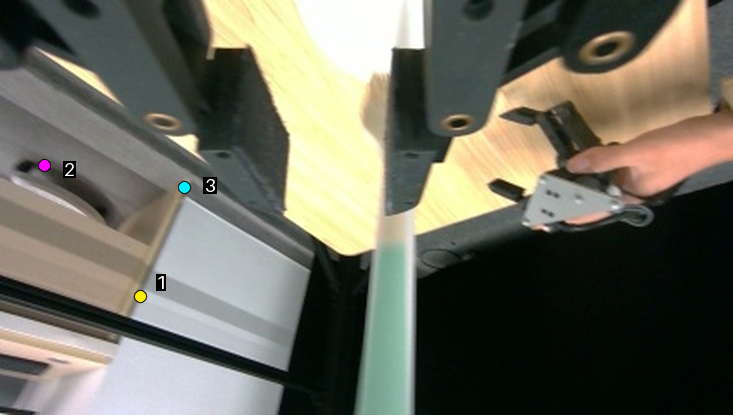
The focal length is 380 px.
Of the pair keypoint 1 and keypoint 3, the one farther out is keypoint 3.
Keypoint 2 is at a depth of 1.6 m.
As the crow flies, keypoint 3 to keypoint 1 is 0.5 m.
